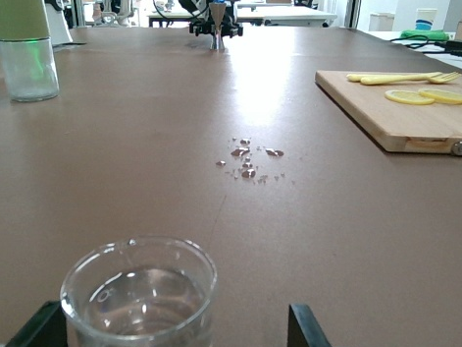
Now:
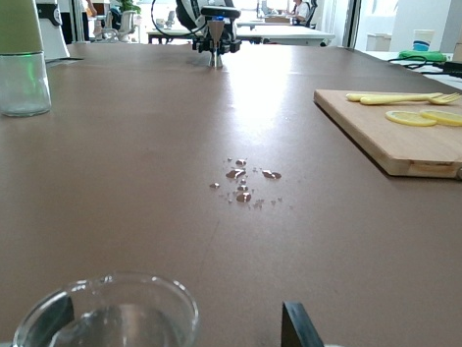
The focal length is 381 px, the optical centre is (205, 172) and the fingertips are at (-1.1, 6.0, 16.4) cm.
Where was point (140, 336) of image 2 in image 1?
[165, 292]
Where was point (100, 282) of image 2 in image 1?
[126, 245]
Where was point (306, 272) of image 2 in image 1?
[307, 239]
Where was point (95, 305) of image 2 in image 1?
[123, 265]
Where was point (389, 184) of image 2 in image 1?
[387, 160]
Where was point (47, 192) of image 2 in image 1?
[62, 172]
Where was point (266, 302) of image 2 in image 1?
[271, 264]
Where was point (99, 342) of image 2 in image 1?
[129, 297]
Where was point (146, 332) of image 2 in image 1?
[170, 289]
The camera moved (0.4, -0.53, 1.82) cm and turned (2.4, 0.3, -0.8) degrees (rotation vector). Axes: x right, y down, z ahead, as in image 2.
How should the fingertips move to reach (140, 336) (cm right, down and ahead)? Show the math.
Match in image 1: (165, 292)
Lens distortion: small
With the camera's turn undone = (165, 292) rotated by (-2.4, -0.3, 0.8) degrees = (161, 309)
Disparity in y = 309 - 336 = -27 px
Pixels from centre = 309 - 172 = 137 px
Depth = (focal length * move down - pixels from centre * move ahead) / disparity = (381 * (-0.53) - 137 * 1.82) / (-27) = (-201.93 - 249.34) / (-27) = -451.27 / (-27) = 16.7 cm
Right of the camera = (x - centre x) * depth / focal length = (140 - 205) * 16.7 / 381 = -2.8 cm
Down from the camera = (y - centre y) * depth / focal length = (336 - 172) * 16.7 / 381 = 7.2 cm
From the fingertips = (right, down, depth) - fingertips = (-2.8, 7.2, 16.7) - (-1.1, 6.0, 16.4) = (-1.7, 1.2, 0.3) cm
Would closing now pinch that exact spot? maybe
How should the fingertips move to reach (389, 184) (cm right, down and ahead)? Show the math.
Match in image 1: (387, 160)
Lens distortion: small
With the camera's turn undone = (387, 160) rotated by (-2.4, -0.3, 0.8) degrees = (385, 178)
Disparity in y = 178 - 184 = -6 px, too small to triangulate
Depth: about 33.5 cm
Right of the camera = (x - centre x) * depth / focal length = (389 - 205) * 33.5 / 381 = 16.2 cm
Down from the camera = (y - centre y) * depth / focal length = (184 - 172) * 33.5 / 381 = 1.1 cm
From the fingertips = (right, down, depth) - fingertips = (16.2, 1.1, 33.5) - (-1.1, 6.0, 16.4) = (17.3, -4.9, 17.1) cm
Would closing now pinch that exact spot? no
